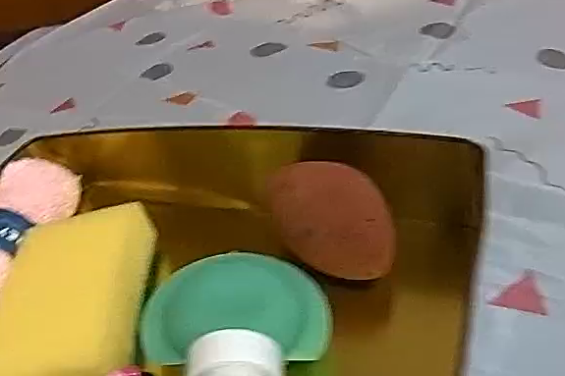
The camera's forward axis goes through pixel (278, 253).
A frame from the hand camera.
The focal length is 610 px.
(1) Give three numbers, x, y, z, in inches: the position of the brown pouf relative to the camera, with axes x right, y down, z forward.
Solution: (0.9, -1.1, 10.1)
